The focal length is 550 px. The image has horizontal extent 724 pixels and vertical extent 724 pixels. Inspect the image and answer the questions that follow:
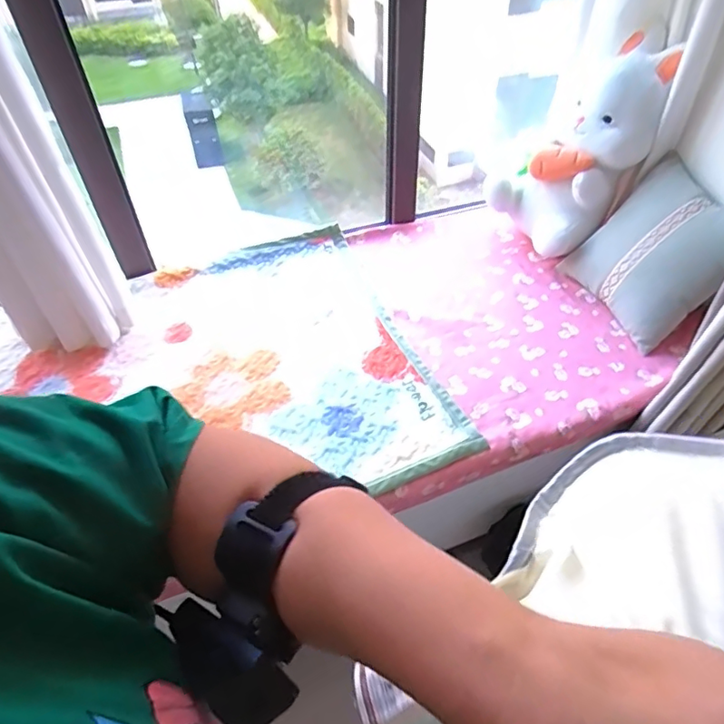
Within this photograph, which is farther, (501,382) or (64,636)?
(501,382)

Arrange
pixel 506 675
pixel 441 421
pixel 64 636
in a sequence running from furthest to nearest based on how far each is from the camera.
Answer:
pixel 441 421, pixel 64 636, pixel 506 675

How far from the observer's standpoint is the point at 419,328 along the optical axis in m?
1.320

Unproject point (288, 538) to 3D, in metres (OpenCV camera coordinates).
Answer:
(-0.033, 0.079, 0.242)

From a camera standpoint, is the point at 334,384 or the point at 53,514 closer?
the point at 53,514

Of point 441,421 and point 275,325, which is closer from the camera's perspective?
point 441,421

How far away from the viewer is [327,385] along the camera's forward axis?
1205mm

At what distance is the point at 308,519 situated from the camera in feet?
0.799

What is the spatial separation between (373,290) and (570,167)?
0.567 metres

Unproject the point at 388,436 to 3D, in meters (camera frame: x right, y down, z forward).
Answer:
(0.055, 0.154, 1.116)

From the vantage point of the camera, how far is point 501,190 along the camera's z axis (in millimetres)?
1447

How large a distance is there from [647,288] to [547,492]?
1027 millimetres

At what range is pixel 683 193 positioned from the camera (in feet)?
4.109

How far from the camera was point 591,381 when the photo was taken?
1207 mm

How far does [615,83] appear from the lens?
4.012ft

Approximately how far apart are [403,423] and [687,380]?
21.62 inches

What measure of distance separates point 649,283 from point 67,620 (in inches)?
52.79

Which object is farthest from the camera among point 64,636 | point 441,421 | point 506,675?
point 441,421

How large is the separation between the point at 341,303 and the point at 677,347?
0.801 m

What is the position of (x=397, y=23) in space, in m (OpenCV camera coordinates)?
(0.082, -0.765, 1.254)

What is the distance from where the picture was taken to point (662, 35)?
1.251m

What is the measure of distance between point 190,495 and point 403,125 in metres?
1.364

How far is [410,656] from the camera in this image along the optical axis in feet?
0.620
